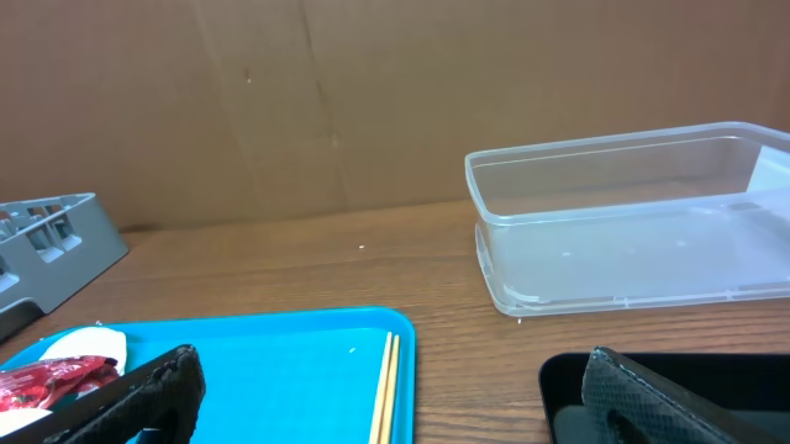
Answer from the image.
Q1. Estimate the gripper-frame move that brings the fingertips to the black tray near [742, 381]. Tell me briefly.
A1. Looks like 21.8 centimetres right, 12.3 centimetres down and 11.3 centimetres forward.

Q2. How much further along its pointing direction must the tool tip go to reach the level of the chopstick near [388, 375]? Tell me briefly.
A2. About 17.0 centimetres, forward only.

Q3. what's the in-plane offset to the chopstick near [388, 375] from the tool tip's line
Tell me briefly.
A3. Approximately 0.4 centimetres left and 17.6 centimetres down.

